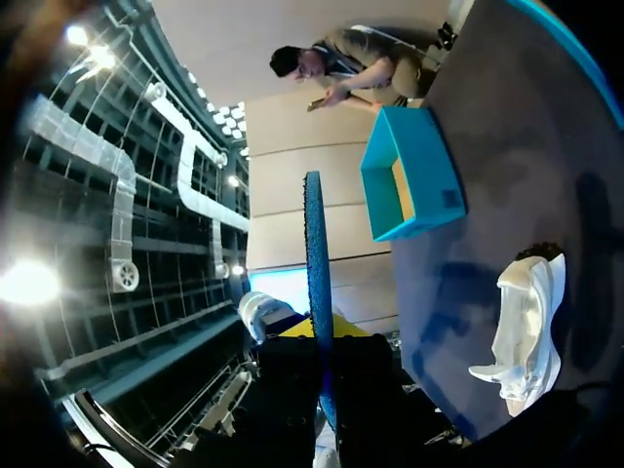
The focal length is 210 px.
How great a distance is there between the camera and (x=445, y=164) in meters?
0.39

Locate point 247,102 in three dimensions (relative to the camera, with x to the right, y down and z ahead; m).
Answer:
(-1.030, -1.790, 2.106)

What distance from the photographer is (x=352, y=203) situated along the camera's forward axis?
2.30 meters

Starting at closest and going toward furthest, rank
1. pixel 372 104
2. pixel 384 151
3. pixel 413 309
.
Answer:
pixel 384 151, pixel 413 309, pixel 372 104

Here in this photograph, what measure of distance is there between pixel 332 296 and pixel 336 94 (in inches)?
69.90

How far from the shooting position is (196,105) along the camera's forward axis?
423.3 centimetres

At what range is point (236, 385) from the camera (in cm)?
537.8

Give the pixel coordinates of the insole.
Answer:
[314, 283]

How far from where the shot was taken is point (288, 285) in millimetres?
1864

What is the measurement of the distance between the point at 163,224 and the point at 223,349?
182.15 inches

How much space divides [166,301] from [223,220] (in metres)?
3.15

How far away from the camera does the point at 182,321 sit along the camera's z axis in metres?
4.43

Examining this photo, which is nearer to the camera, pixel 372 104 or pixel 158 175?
pixel 372 104

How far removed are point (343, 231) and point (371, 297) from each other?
76.3 cm

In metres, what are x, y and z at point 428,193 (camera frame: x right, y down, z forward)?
(0.212, -0.096, 0.380)

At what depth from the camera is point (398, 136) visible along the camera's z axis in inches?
15.70

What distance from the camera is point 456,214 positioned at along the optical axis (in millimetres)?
384

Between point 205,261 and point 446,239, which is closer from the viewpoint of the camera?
point 446,239
